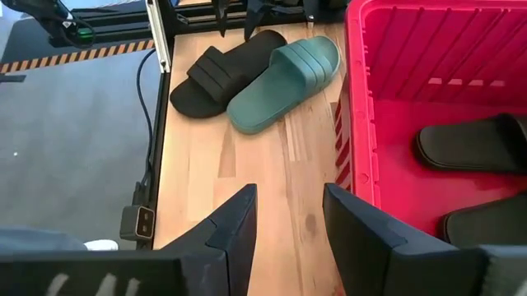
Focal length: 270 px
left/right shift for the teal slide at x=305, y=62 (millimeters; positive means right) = 55
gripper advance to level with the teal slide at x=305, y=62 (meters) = 0.40
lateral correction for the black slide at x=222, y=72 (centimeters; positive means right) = -10
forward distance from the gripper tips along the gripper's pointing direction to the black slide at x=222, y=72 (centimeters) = 43
